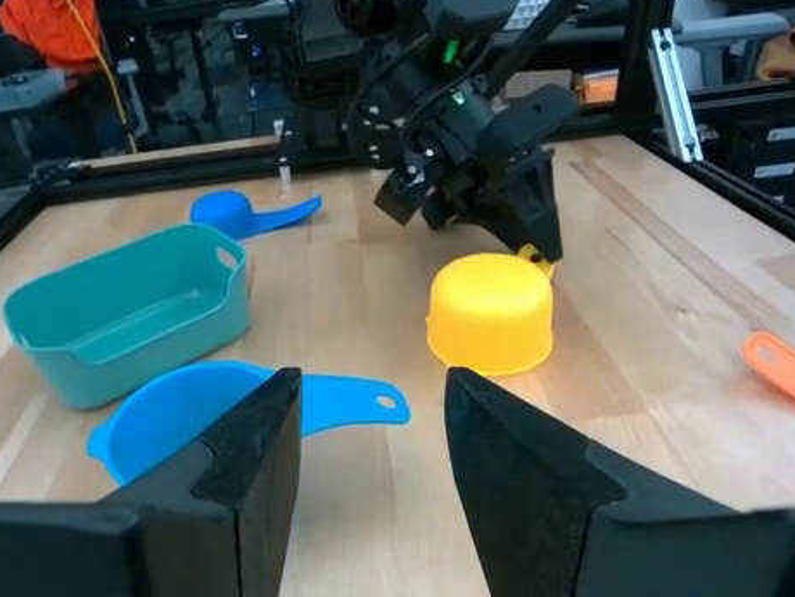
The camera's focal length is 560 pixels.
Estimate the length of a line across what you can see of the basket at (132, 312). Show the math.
Real size ≈ 14.2 cm
Edge pixels: (32, 358), (244, 266)
Apparent size = √((244 - 32)² + (358 - 266)²) = 231 px
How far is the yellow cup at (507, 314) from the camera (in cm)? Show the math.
Real size ≈ 7.3 cm
Edge pixels: (431, 314), (552, 314)
Apparent size = 552 - 431 = 121 px
Distance = focal length · real size / apparent size = 560 · 7.3 / 121 = 33.8 cm
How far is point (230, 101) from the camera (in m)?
3.397
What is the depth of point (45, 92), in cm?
185.1
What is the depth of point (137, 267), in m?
0.430
